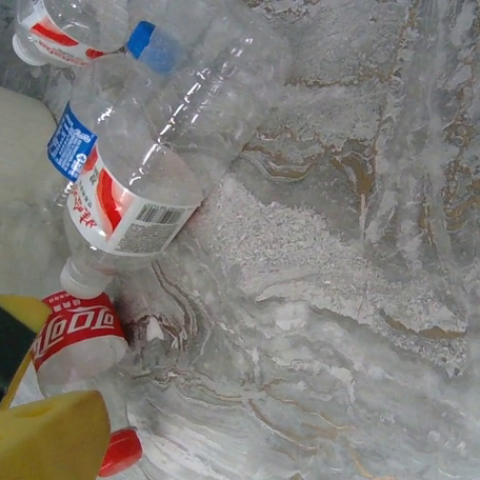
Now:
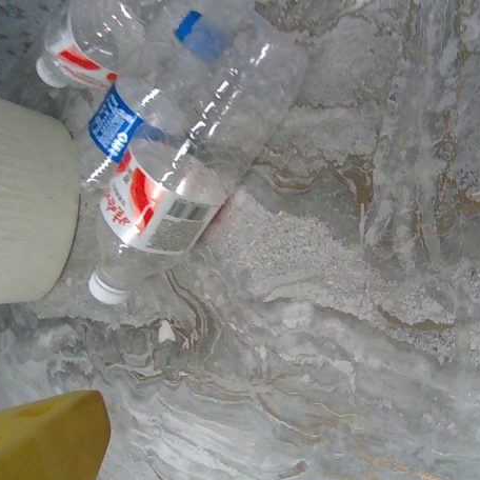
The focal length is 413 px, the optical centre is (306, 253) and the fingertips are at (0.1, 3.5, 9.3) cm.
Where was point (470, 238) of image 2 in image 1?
out of view
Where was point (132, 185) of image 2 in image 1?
[98, 187]
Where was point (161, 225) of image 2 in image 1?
[130, 230]
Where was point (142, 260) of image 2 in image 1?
[112, 262]
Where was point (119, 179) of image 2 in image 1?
[86, 178]
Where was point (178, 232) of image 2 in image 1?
[149, 235]
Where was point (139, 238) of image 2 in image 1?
[107, 242]
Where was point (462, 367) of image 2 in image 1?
[474, 382]
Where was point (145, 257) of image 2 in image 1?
[115, 260]
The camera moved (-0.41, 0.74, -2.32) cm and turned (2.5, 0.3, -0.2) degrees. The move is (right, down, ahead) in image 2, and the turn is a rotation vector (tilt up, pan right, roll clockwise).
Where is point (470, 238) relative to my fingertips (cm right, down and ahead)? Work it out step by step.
In image 1: out of view, so can't triangulate
Depth by eye ≈ 19.1 cm
Right of the camera = (x − centre x) × depth ÷ focal length = (470 − 306) × 19.1 ÷ 413 = 7.6 cm
Down from the camera = (y − centre y) × depth ÷ focal length = (238 − 253) × 19.1 ÷ 413 = -0.7 cm
Offset = (right, down, depth) − fingertips = (7.6, -0.7, 19.1) − (0.1, 3.5, 9.3) = (7.5, -4.2, 9.8) cm
Would the fingertips close on that exact spot? no
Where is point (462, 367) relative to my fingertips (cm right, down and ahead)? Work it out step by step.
In image 1: (474, 382)
Lens distortion: small
Without the rotation = (474, 382) rotated by (-2.5, -0.3, 0.2) degrees = (473, 402)
Shift in y = 402 − 367 = 35 px
Pixels from centre = 402 − 253 = 149 px
Depth = (focal length × move down − pixels from centre × move ahead) ÷ shift = (413 × 0.74 − 149 × (-2.32)) ÷ 35 = (305.62 − (-345.68)) ÷ 35 = 651.3 ÷ 35 = 18.6 cm
Right of the camera = (x − centre x) × depth ÷ focal length = (462 − 306) × 18.6 ÷ 413 = 7.0 cm
Down from the camera = (y − centre y) × depth ÷ focal length = (367 − 253) × 18.6 ÷ 413 = 5.1 cm
Offset = (right, down, depth) − fingertips = (7.0, 5.1, 18.6) − (0.1, 3.5, 9.3) = (6.9, 1.6, 9.3) cm
Would the fingertips close on that exact spot? no
